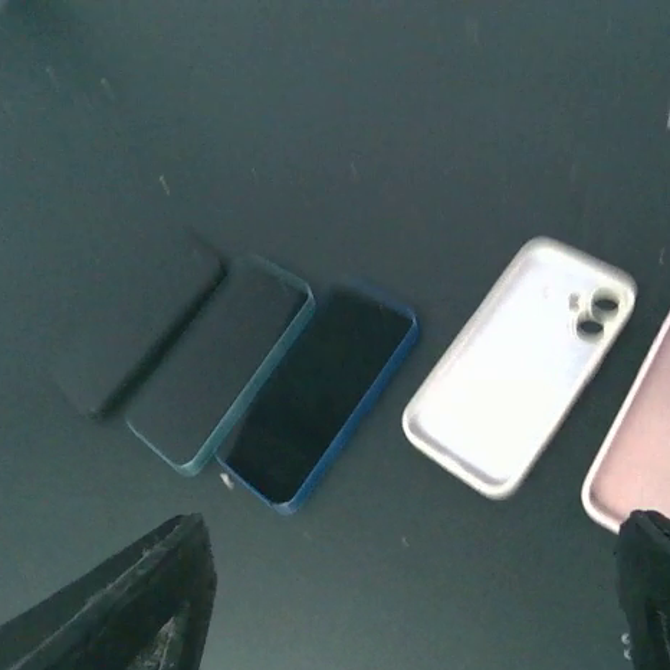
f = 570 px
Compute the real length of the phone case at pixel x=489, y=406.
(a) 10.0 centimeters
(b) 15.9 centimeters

b

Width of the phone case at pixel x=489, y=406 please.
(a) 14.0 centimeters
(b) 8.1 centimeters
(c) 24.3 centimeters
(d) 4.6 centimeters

b

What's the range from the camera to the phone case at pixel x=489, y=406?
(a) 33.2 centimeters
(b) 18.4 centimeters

a

